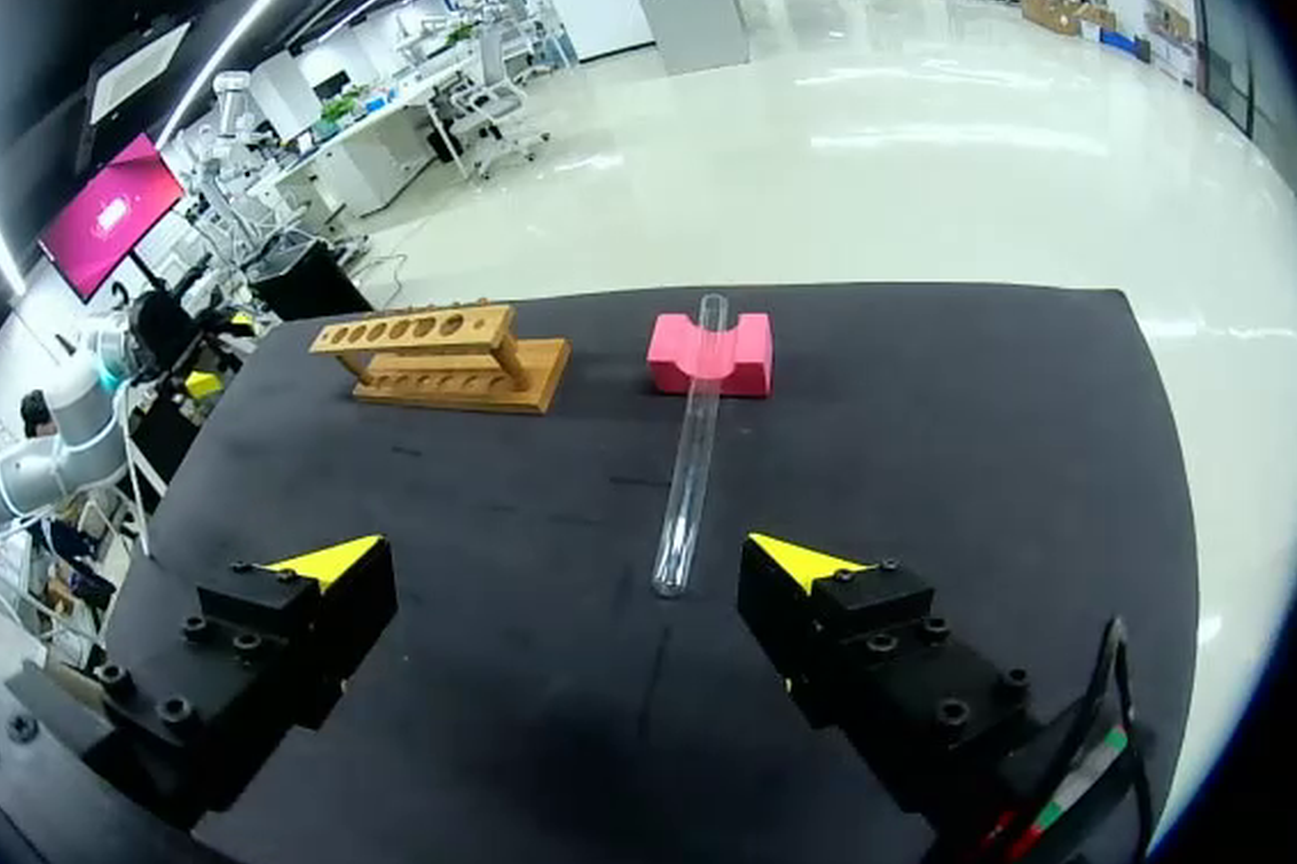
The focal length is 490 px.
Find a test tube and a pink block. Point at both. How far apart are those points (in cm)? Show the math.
Test tube: at (697, 429), depth: about 30.3 cm
Pink block: at (739, 360), depth: about 29.4 cm
Gap across the image: about 5.0 cm
Depth gap = 30.3 - 29.4 = 0.9 cm
Straight-line distance = sqrt(gap across the image^2 + depth gap^2) = sqrt(5.0^2 + 0.9^2) = 5.1 cm
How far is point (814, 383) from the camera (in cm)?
30.1
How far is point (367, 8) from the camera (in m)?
4.734
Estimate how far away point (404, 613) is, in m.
0.296
